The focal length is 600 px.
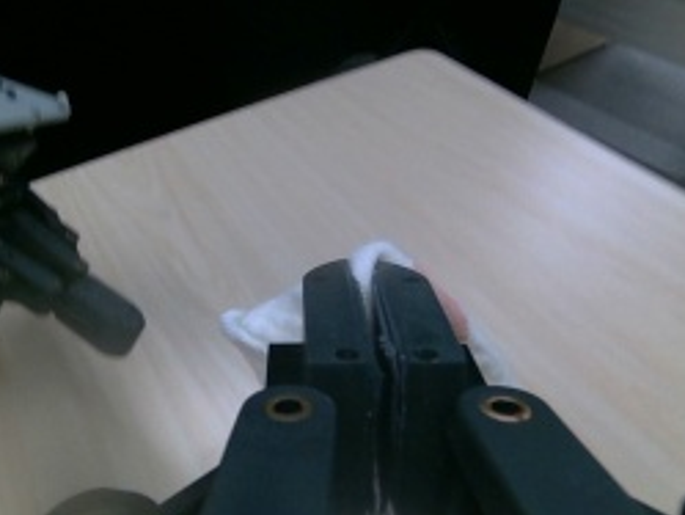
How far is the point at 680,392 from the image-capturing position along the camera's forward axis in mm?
344

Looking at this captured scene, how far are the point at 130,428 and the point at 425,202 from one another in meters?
0.27

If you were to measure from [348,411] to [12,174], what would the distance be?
27.3 cm

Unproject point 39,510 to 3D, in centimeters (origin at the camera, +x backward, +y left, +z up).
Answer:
(-29.7, 15.8, -13.2)

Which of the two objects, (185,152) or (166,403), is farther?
(185,152)

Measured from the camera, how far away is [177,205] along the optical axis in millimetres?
483

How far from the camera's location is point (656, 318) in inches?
15.12

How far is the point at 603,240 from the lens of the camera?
1.433ft

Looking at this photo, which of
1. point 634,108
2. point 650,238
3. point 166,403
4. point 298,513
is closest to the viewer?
point 298,513

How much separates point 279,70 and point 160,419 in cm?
79.7

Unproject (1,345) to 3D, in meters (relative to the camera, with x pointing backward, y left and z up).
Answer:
(-0.378, 0.225, -0.058)

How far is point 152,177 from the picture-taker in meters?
0.51

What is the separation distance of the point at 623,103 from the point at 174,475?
6.115 feet

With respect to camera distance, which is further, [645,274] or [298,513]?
[645,274]

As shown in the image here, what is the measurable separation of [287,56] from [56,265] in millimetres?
806

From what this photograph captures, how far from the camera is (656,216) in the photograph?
45.6 cm

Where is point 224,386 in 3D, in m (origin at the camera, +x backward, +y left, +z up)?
(-0.351, 0.071, -0.077)

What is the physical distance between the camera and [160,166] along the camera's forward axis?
0.52 m

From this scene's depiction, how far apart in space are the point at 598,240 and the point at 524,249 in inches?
2.13

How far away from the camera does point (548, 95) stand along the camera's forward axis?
188.6cm

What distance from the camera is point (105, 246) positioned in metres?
0.45

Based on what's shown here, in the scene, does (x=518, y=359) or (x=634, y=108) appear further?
(x=634, y=108)

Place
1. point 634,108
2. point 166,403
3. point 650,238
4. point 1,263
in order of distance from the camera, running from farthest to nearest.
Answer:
point 634,108 → point 650,238 → point 166,403 → point 1,263
